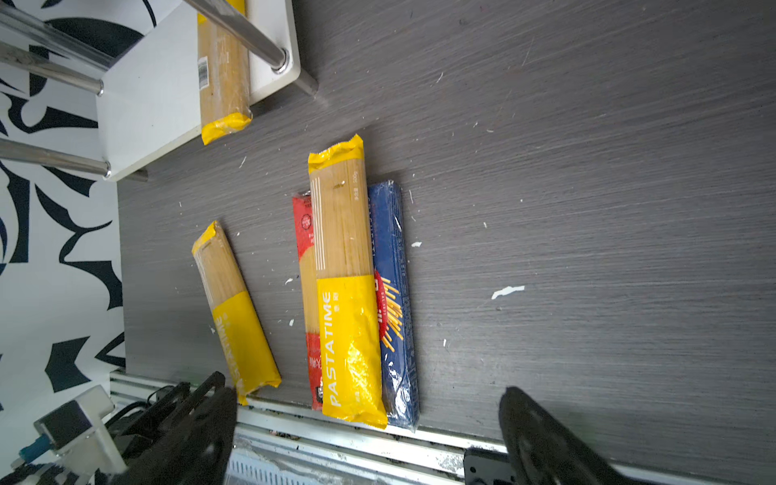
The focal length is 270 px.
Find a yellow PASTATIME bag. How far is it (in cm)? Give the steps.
Location: (346, 295)
Edges: (344, 277), (355, 421)
Size in the image = √((355 − 344)² + (421 − 277)²) = 144 px
True size ≈ 16.2 cm
Depth = focal length × true size / size in the image = 270 × 16.2 / 144 = 30.4 cm
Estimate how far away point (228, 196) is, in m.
0.506
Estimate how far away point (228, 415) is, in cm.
8.8
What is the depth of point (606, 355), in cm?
26.3
